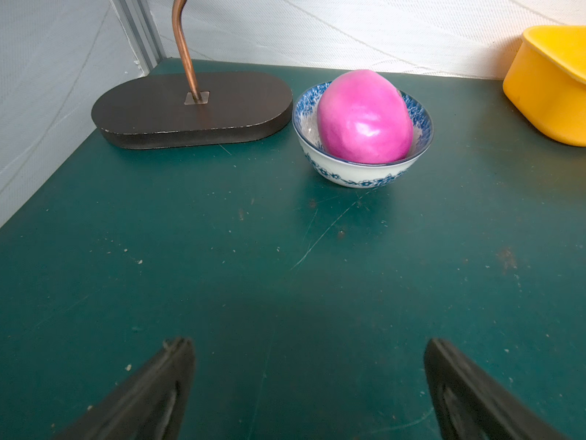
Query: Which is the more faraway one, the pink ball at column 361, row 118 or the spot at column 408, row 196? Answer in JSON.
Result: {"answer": "spot at column 408, row 196"}
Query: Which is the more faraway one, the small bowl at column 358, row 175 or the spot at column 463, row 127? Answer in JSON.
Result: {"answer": "spot at column 463, row 127"}
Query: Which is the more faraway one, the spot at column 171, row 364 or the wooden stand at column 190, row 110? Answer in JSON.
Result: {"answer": "wooden stand at column 190, row 110"}
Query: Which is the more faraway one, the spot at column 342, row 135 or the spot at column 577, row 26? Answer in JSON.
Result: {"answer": "spot at column 577, row 26"}
